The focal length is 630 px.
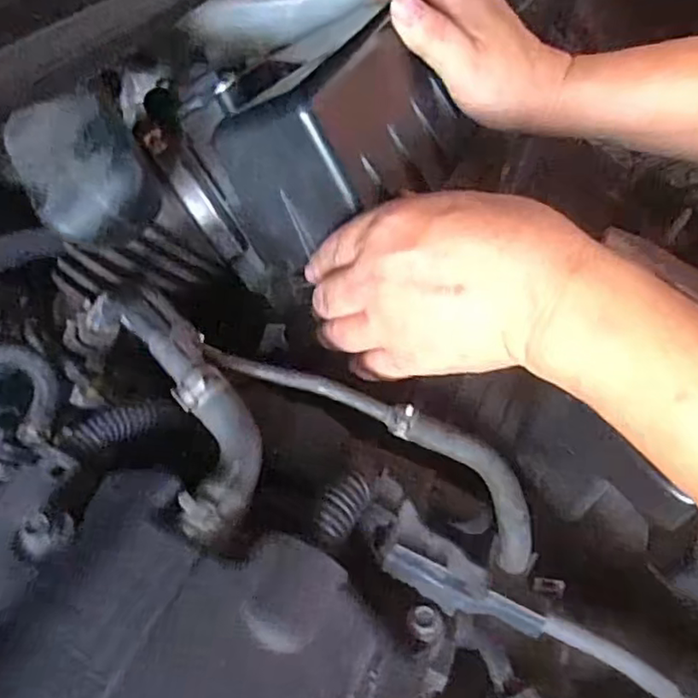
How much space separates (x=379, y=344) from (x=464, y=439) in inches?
2.37

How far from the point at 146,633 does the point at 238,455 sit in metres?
0.077

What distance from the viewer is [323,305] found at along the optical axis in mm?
321

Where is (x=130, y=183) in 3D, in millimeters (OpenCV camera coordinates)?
(-98, -74, 281)

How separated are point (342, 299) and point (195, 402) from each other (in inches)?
3.37

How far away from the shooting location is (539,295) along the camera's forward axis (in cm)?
24.5

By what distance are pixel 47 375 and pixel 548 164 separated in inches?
13.56

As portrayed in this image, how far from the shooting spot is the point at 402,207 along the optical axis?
0.274 meters

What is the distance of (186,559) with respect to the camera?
0.229 metres

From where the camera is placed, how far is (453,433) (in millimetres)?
286

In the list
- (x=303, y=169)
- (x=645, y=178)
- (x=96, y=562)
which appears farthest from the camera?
(x=645, y=178)

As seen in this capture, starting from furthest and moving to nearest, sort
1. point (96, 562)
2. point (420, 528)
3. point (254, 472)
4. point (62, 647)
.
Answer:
1. point (420, 528)
2. point (254, 472)
3. point (96, 562)
4. point (62, 647)

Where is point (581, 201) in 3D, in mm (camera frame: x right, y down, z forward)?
(158, -100, 427)

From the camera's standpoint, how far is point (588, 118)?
1.195 ft

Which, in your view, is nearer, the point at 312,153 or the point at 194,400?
the point at 194,400

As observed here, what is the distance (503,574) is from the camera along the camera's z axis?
276mm

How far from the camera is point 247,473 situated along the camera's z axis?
0.847 ft

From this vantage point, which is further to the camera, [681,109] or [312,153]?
[681,109]

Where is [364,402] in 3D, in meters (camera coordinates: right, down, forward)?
(0.007, 0.025, 0.298)

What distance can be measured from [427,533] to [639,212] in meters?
0.269

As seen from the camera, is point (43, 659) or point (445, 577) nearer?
point (43, 659)

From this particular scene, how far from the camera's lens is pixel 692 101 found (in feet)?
1.144

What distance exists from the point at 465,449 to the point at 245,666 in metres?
0.129
